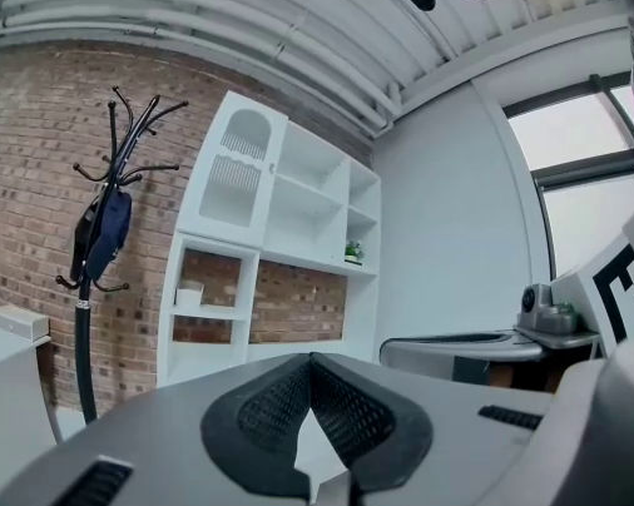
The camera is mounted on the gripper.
Measured from the camera, pixel (249, 261) is 0.73 m away.
The distance from pixel (223, 291) to pixel (379, 173) is 1.60 m.
From the lens, pixel (394, 174) is about 1.53 m away.
